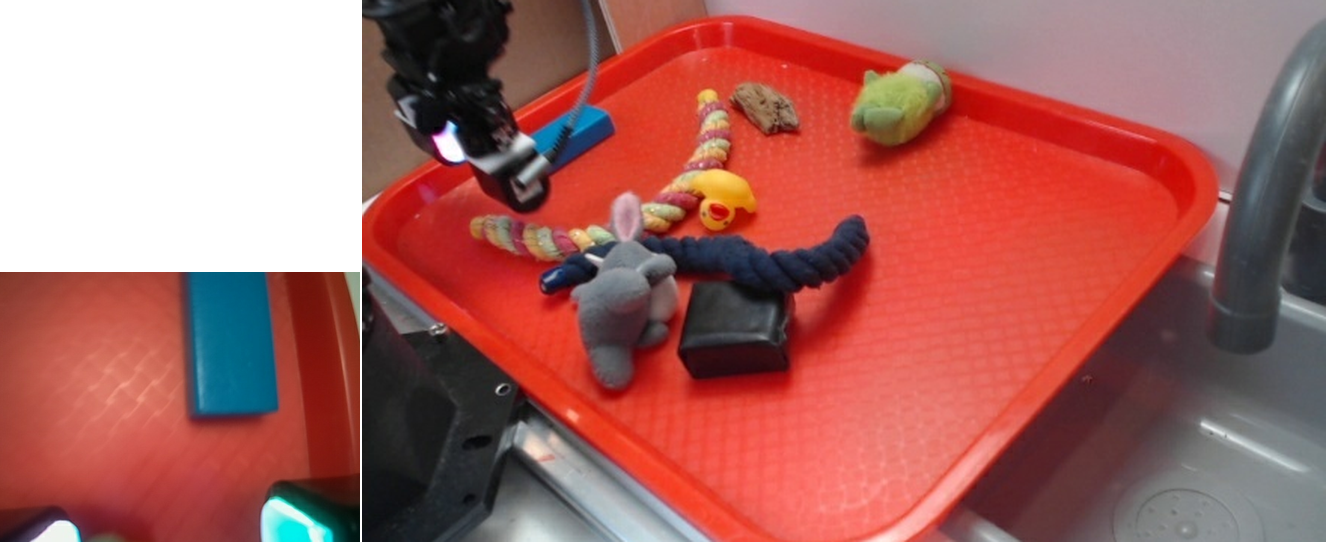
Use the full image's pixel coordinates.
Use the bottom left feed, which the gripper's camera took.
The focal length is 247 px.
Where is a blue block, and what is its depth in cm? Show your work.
Location: (230, 330)
Edges: (186, 335), (272, 330)
Span in pixels = sqrt((272 - 186)^2 + (335 - 330)^2) = 86 px
Physical span: about 3.2 cm
Depth = focal length * physical span / span in pixels = 247 * 3.2 / 86 = 9.2 cm
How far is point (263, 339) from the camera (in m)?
0.088
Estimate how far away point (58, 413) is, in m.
0.095
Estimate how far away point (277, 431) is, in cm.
10.5
